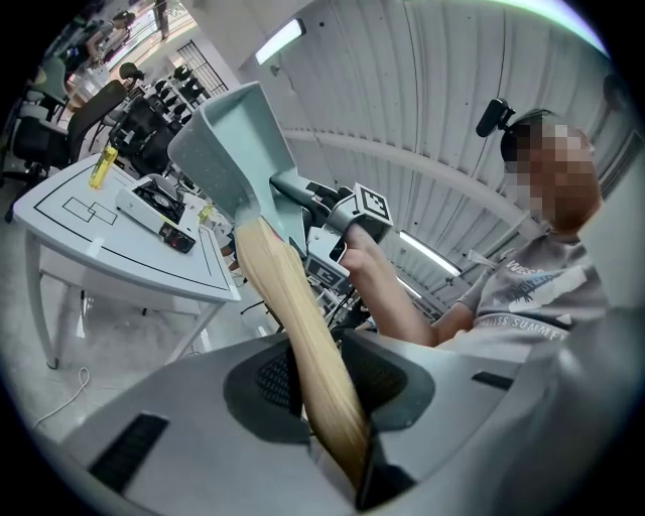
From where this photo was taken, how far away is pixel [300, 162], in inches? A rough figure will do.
164 inches.
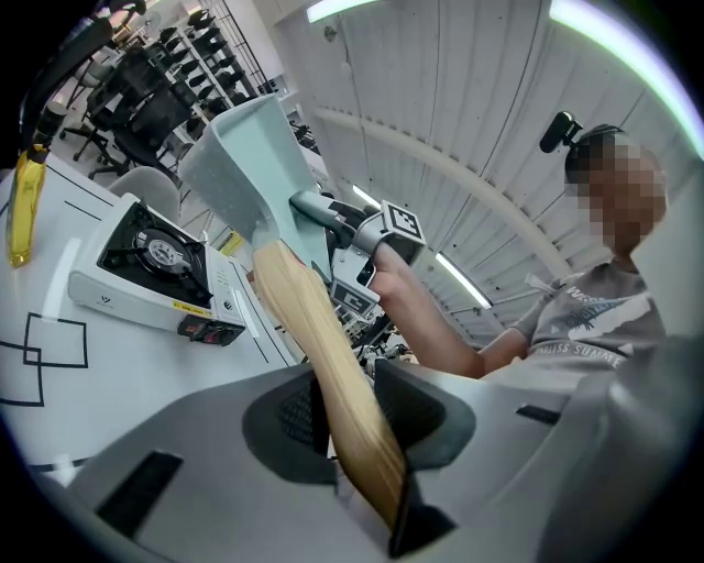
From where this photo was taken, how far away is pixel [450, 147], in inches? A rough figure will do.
55 inches.
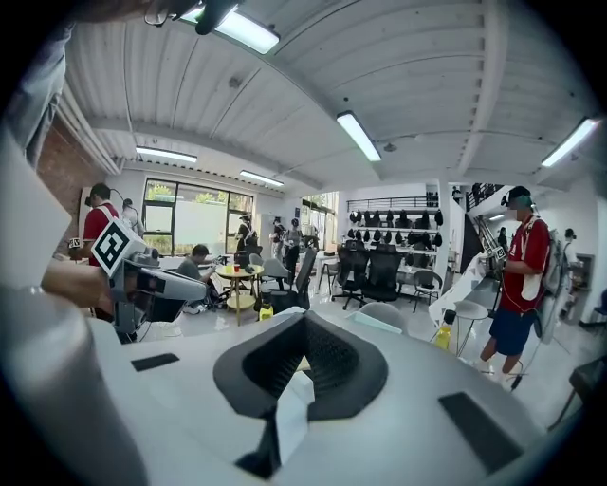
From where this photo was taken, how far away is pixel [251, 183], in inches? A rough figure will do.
181 inches.
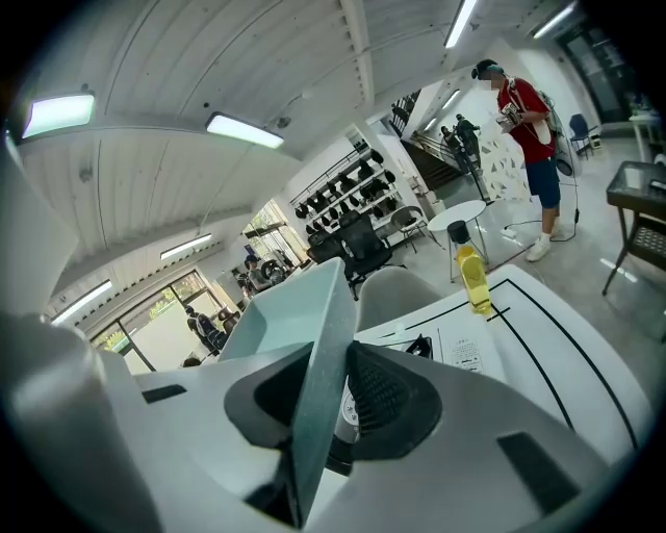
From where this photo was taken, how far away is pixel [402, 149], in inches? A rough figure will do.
152 inches.
